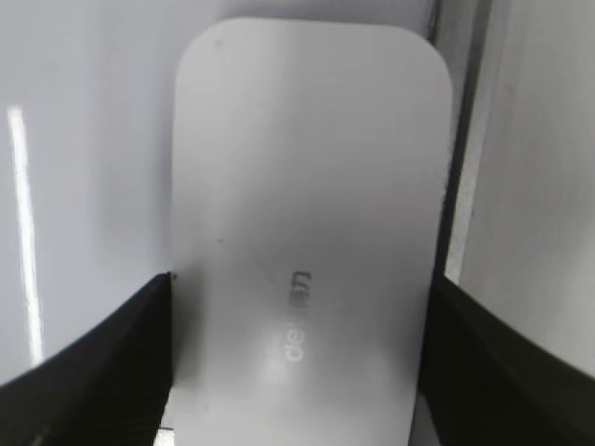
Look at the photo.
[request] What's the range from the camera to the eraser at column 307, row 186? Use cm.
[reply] 10.3
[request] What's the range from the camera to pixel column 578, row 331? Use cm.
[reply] 14.7
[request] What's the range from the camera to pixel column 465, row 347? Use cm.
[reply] 8.7
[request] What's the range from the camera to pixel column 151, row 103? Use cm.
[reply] 13.4
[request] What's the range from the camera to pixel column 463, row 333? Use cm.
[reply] 8.8
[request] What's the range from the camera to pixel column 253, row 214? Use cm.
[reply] 10.4
